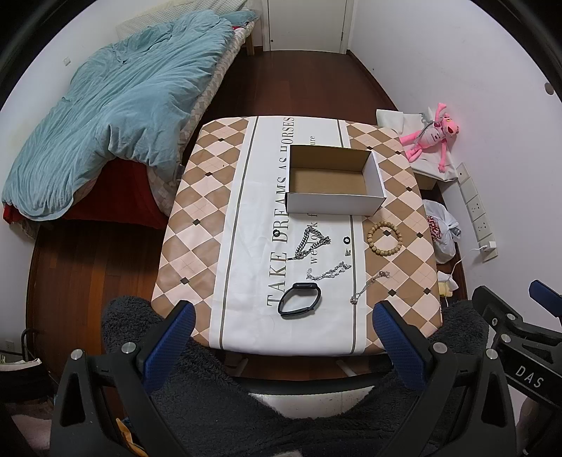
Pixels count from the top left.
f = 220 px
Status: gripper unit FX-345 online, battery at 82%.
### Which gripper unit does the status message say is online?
Unit FX-345

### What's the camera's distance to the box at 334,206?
0.385 meters.

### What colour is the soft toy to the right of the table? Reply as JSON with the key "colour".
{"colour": "pink"}

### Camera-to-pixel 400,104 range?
1.098 meters.

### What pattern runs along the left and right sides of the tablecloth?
It has a diamond check pattern in brown and cream tones.

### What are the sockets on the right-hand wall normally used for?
They are used for plugging in electrical devices to give them power.

